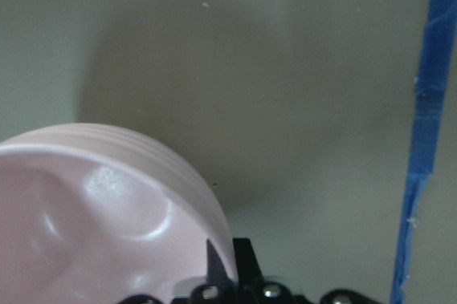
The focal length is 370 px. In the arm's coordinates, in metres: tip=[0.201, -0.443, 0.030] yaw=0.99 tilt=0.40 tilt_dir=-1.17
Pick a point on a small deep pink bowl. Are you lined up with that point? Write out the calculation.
Small deep pink bowl: pixel (70, 219)
Going straight down, the gripper lands at: (240, 211)
Error right in the image ≈ -0.076 m
Error up in the image ≈ 0.009 m (measured parallel to the ground, though from here the point appears below the landing spot)
Image right, in the arm's axes = (cos(yaw), sin(yaw)) = (cos(0.99), sin(0.99)) = (0.549, 0.836)
Image up, in the arm's axes = (-sin(yaw), cos(yaw)) = (-0.836, 0.549)
Move = error right × image right + error up × image up = -0.076 × (0.549, 0.836) + 0.009 × (-0.836, 0.549) = (-0.049, -0.059) m
New position = tip + move = (0.201, -0.443) + (-0.049, -0.059) = (0.152, -0.502) m
Length of the move = √((-0.049)² + (-0.059)²) = 0.077 m
Lined up (within 0.02 m)? 0.077 ≥ 0.02, so no
